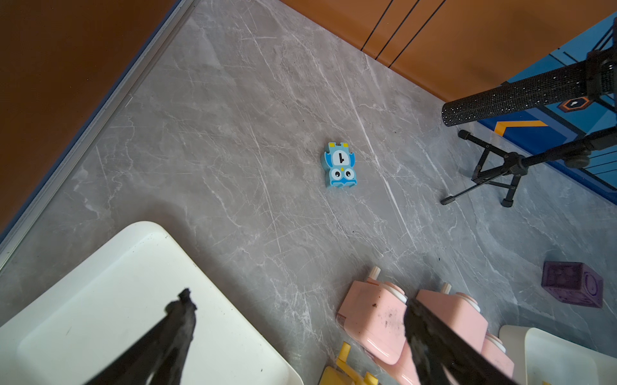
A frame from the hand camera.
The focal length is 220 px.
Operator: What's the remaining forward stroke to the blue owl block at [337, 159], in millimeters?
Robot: Estimated 270 mm.
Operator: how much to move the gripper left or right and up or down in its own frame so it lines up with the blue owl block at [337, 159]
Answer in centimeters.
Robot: It's 5.7 cm right and 2.9 cm down.
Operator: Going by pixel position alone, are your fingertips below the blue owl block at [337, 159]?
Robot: Yes.
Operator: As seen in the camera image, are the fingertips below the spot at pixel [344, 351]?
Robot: No.
